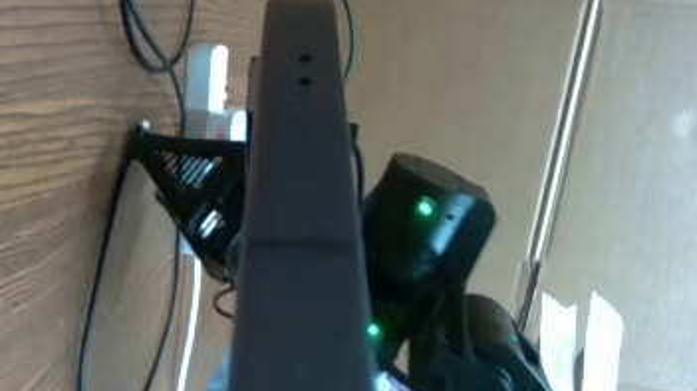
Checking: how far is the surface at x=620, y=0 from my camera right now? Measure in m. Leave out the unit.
0.945
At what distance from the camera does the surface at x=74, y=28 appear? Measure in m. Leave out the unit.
0.353
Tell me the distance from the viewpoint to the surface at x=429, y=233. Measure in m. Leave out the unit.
0.377
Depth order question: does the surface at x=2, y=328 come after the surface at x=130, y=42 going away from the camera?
No.
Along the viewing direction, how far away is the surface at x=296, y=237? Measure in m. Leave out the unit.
0.083
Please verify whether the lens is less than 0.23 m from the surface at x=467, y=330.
No.
